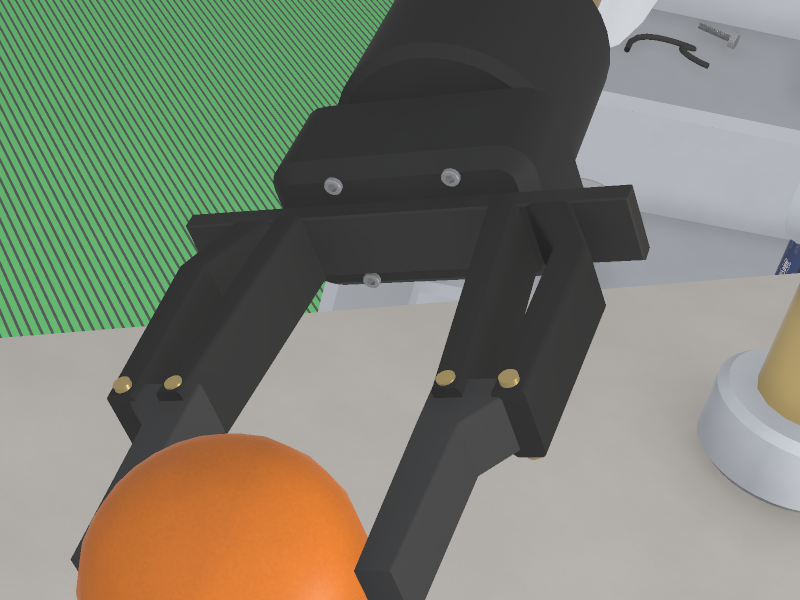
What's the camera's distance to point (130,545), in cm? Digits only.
31.9

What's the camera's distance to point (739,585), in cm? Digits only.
65.0

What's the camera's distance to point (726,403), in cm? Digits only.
69.9

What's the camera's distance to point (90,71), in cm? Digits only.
276.5

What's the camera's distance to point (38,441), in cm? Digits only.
62.2

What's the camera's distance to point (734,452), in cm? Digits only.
69.7

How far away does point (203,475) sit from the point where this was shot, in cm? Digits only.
32.6

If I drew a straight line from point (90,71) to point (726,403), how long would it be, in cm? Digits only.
221.5

